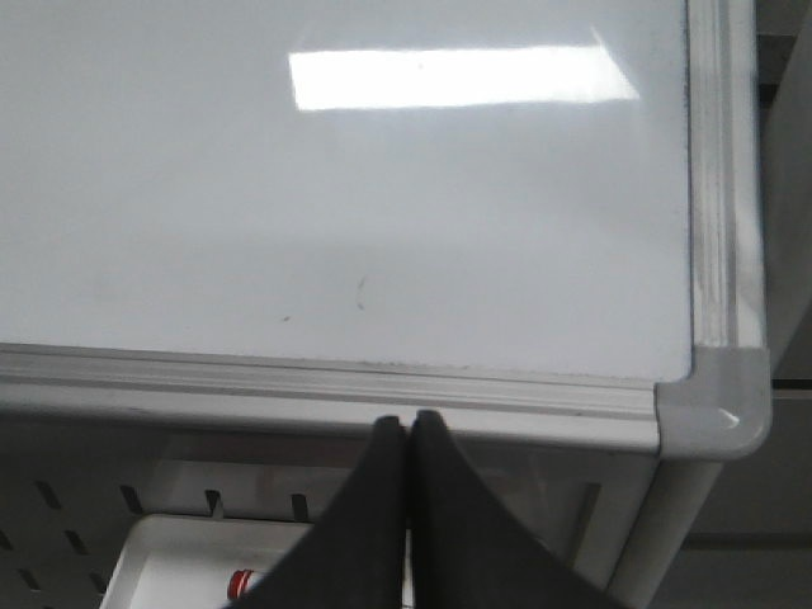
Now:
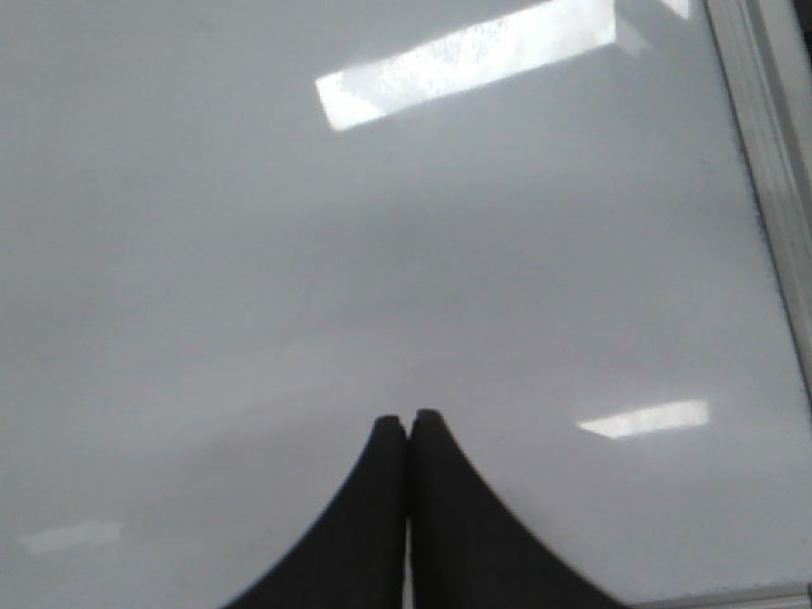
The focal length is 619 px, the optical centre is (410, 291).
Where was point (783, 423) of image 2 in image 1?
[665, 253]
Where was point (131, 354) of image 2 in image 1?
[97, 73]
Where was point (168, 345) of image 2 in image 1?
[136, 73]
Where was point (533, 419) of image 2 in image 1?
[461, 211]
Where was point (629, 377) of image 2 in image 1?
[551, 192]
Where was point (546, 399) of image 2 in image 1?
[476, 196]
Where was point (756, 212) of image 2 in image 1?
[685, 83]
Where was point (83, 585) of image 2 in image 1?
out of view
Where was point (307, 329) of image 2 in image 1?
[276, 91]
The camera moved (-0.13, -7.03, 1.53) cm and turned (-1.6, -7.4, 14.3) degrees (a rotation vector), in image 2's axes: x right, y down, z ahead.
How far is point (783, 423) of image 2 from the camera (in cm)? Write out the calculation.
Match in image 1: (665, 253)
Lens distortion: small
With the camera's turn undone = (665, 253) rotated by (1.6, 7.4, -14.3) degrees = (743, 156)
Parallax in y = 156 - 423 = -267 px
Pixels from centre = 156 - 291 = -135 px
Depth = (focal length * move down - pixels from centre * move ahead) / parallax = (619 * (-7.03) - (-135) * 1.53) / (-267) = (-4351.57 - (-206.55)) / (-267) = -4145.02 / (-267) = 15.5 cm
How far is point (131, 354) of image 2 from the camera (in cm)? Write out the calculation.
Match in image 1: (97, 73)
Lens distortion: small
With the camera's turn undone = (97, 73) rotated by (1.6, 7.4, -14.3) degrees = (146, 138)
Parallax in y = 138 - 354 = -216 px
Pixels from centre = 138 - 291 = -153 px
Depth = (focal length * move down - pixels from centre * move ahead) / parallax = (619 * (-7.03) - (-153) * 1.53) / (-216) = (-4351.57 - (-234.09)) / (-216) = -4117.48 / (-216) = 19.1 cm
